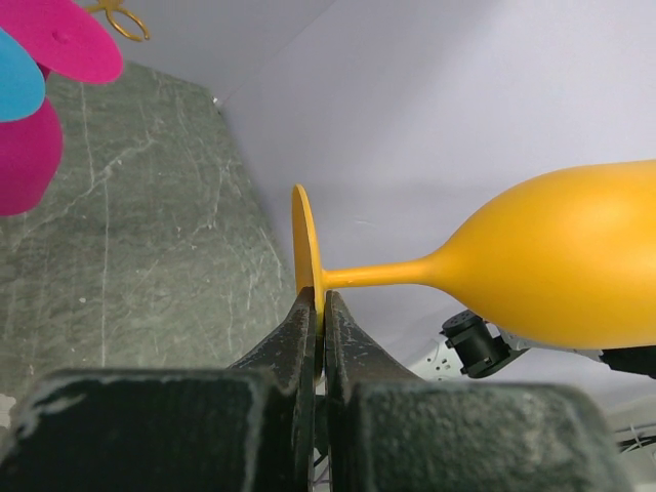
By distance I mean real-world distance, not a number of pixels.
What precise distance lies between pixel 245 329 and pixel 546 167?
62.6cm

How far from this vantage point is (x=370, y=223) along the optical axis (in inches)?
35.08

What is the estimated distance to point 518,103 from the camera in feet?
2.42

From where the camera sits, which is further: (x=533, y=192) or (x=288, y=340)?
(x=533, y=192)

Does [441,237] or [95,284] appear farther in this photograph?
[441,237]

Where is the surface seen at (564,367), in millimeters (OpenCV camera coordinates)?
(464, 232, 778)

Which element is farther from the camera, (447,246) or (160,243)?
(160,243)

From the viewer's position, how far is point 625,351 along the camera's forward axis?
41.1 cm

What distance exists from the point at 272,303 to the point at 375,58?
0.56 meters

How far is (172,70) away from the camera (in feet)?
2.94

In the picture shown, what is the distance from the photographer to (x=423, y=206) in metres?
0.83

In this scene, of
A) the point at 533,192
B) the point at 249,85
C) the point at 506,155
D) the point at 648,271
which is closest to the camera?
the point at 648,271

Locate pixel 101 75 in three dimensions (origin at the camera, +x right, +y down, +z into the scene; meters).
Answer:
(-0.149, -0.115, 0.262)

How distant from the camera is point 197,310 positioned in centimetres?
67.1

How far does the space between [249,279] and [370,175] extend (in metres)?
0.34

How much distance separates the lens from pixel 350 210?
2.988 ft

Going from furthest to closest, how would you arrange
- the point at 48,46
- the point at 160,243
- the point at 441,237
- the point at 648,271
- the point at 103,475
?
the point at 441,237
the point at 160,243
the point at 48,46
the point at 648,271
the point at 103,475

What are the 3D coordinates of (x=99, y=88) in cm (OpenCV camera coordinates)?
(-41.0, -28.9, 71.8)

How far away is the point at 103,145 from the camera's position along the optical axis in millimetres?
666

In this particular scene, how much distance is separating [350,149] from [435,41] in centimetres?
27.2

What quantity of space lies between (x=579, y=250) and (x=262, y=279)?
29.34 inches

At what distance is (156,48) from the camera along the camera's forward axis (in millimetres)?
822

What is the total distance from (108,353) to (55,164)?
290 millimetres
